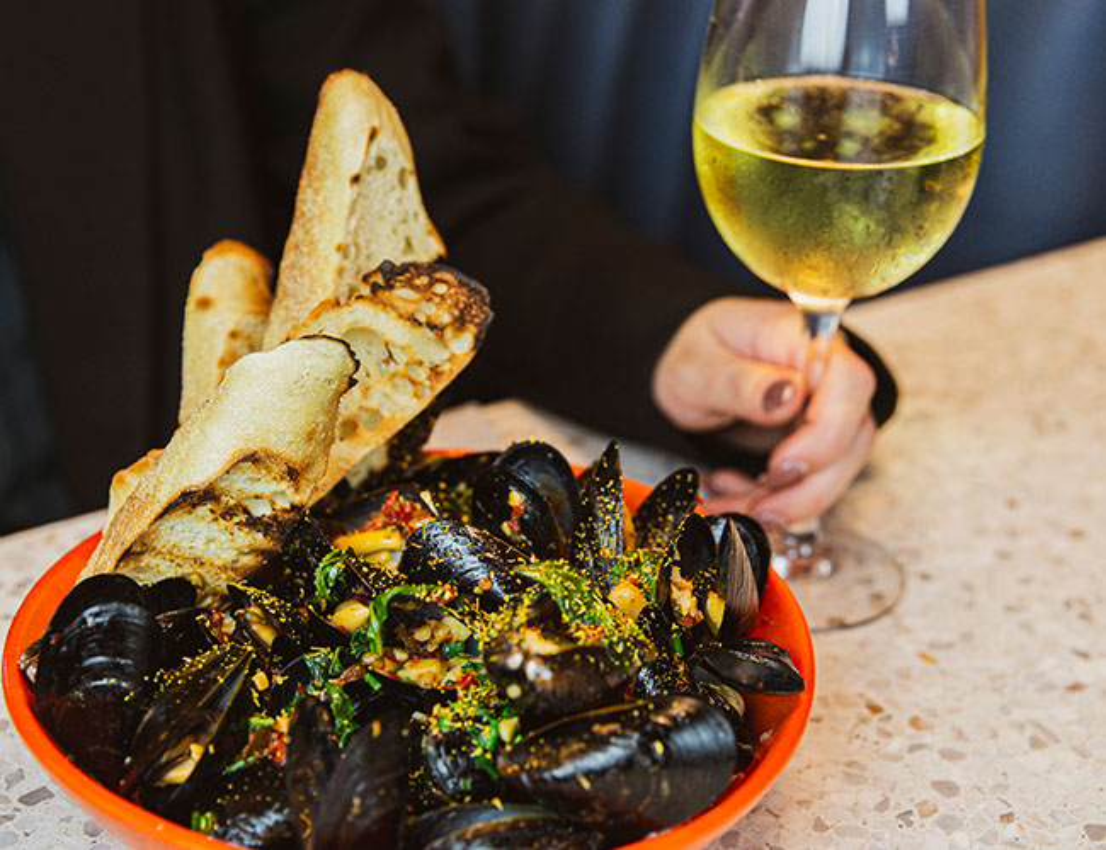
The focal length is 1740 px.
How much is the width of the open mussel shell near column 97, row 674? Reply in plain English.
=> Width-wise, the open mussel shell near column 97, row 674 comes in at 2.7 centimeters.
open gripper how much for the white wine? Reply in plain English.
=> The white wine measures 8.6 centimeters across.
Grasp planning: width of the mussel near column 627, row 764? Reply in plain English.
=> Edge to edge, the mussel near column 627, row 764 spans 3.0 centimeters.
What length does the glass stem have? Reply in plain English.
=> The real-world length of the glass stem comes to approximately 9.6 centimeters.
